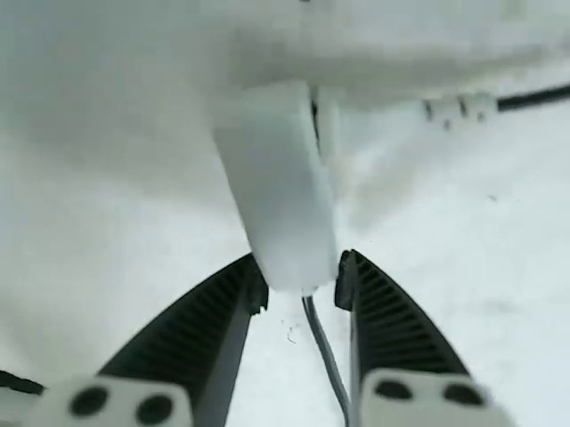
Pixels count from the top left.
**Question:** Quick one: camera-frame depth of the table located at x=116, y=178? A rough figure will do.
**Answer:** 13 centimeters

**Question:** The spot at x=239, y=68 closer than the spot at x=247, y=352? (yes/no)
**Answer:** yes

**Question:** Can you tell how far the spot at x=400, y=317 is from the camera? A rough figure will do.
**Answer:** 10 centimeters

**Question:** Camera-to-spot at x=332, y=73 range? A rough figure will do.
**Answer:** 10 centimeters

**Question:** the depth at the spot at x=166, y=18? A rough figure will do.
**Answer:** 10 centimeters

